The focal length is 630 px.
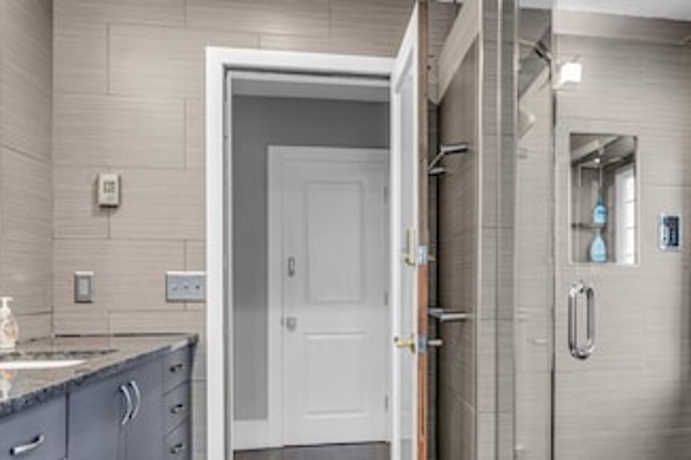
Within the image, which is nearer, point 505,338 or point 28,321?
point 505,338

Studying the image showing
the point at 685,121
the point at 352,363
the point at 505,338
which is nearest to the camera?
the point at 685,121

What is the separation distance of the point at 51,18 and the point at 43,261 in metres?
1.01

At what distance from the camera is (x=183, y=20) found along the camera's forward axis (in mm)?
2954

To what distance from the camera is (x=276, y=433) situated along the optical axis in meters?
4.31

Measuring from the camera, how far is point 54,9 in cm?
297

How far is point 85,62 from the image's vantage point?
9.66 ft

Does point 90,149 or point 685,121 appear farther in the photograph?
point 90,149

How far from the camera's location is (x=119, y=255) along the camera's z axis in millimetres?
2872

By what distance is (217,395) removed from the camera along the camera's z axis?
2.80m

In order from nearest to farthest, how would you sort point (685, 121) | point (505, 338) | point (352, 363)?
point (685, 121), point (505, 338), point (352, 363)

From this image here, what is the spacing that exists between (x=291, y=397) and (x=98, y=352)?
2221mm

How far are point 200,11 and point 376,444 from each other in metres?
2.88

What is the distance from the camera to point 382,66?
2924 millimetres

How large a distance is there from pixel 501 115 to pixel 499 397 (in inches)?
36.4

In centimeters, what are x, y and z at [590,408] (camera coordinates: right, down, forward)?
(68, 49, 163)

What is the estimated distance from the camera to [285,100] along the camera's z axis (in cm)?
452

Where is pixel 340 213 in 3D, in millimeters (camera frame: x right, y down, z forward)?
(-7, -104, 4453)

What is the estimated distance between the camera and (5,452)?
1346 mm

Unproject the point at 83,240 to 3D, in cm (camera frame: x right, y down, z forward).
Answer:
(-106, 6, 288)

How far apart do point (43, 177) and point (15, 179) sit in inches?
7.6

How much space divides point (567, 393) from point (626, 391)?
162 millimetres

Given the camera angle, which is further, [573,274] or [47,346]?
[47,346]
